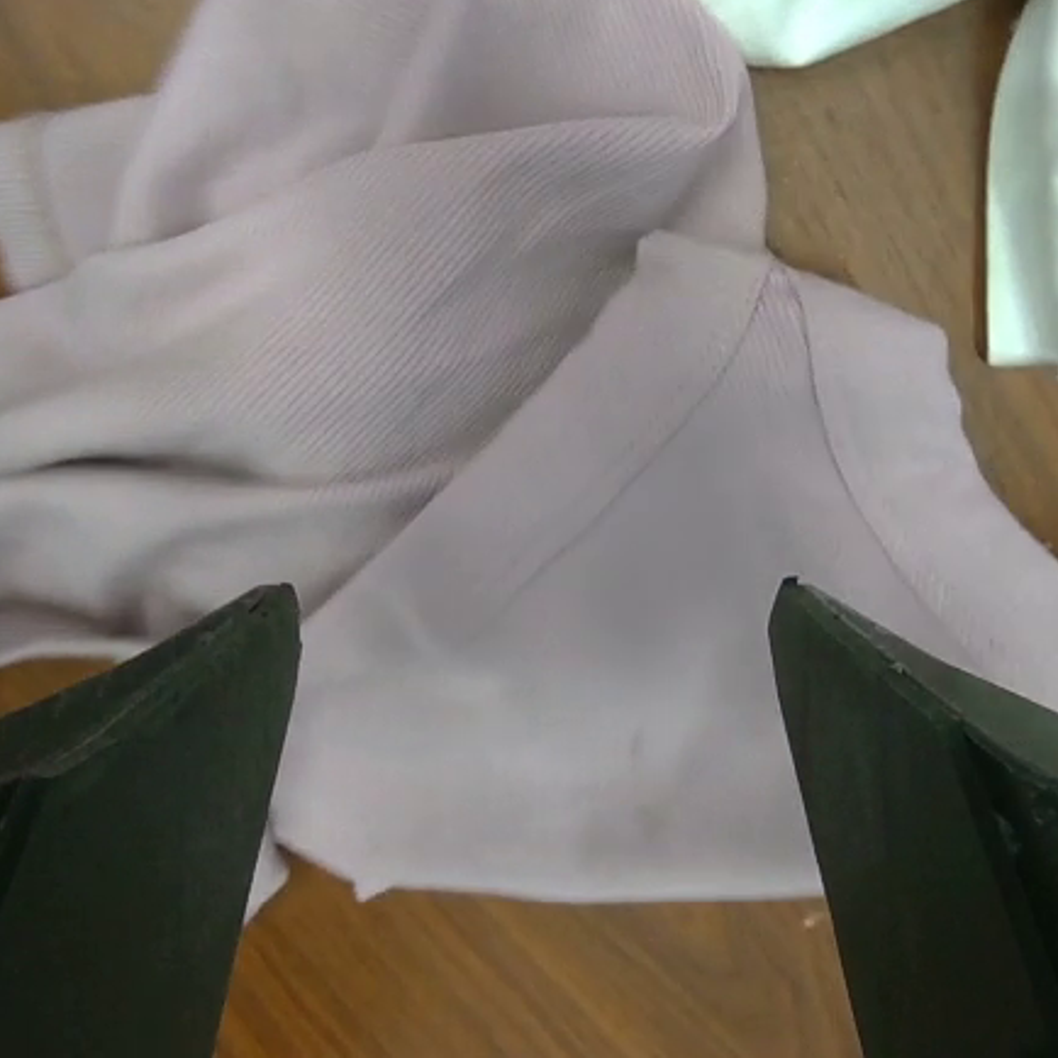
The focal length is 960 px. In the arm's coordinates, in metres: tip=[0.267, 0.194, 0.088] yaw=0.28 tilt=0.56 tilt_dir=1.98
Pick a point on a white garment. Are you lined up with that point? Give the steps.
White garment: pixel (401, 315)
Spot straight below the gripper: (552, 511)
Error right in the picture: about -0.028 m
Error up in the picture: about 0.038 m
Picture right, in the arm's axes = (cos(yaw), sin(yaw)) = (cos(0.28), sin(0.28)) = (0.961, 0.276)
Picture up, in the arm's axes = (-sin(yaw), cos(yaw)) = (-0.276, 0.961)
Move = error right * picture right + error up * picture up = -0.028 * (0.961, 0.276) + 0.038 * (-0.276, 0.961) = (-0.037, 0.029) m
Target = tip + move = (0.267, 0.194) + (-0.037, 0.029) = (0.230, 0.223) m
Distance to move = sqrt((-0.037)^2 + 0.029^2) = 0.047 m
Lined up (within 0.02 m)? 0.047 >= 0.02, so no
